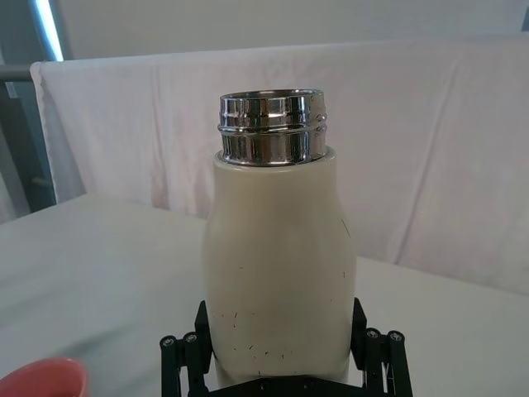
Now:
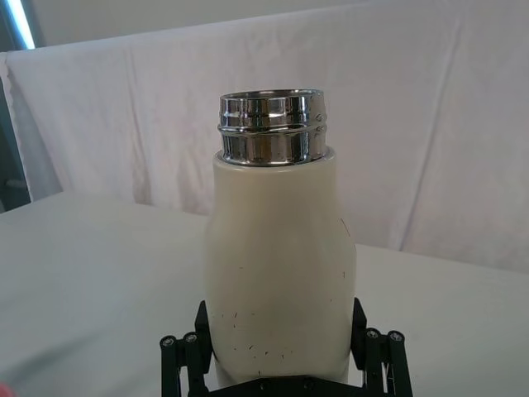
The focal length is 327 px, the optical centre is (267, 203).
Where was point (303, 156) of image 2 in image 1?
moved
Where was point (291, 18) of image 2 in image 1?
[305, 50]
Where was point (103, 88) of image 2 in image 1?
[129, 100]
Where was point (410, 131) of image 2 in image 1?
[409, 157]
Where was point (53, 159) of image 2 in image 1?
[77, 162]
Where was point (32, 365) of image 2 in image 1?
[76, 350]
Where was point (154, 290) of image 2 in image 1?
[175, 291]
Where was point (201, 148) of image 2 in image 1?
hidden
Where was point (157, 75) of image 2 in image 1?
[180, 92]
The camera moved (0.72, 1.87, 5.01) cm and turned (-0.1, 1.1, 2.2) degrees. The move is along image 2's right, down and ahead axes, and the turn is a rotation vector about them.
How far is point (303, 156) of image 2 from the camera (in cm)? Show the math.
Match in image 1: it moved, so can't triangulate
Depth ≈ 11.5 cm
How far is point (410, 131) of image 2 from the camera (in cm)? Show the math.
Match in image 1: (409, 157)
Lens distortion: small
Corrected for the turn = (409, 157) rotated by (0.1, -1.1, -2.2) degrees = (400, 152)
Disparity in y = 152 - 131 = 21 px
Pixels from centre = 152 - 203 = -51 px
Depth = (focal length * move down - pixels from centre * move ahead) / disparity = (327 * 1.87 - (-51) * 5.01) / 21 = (611.49 - (-255.51)) / 21 = 867 / 21 = 41.3 cm
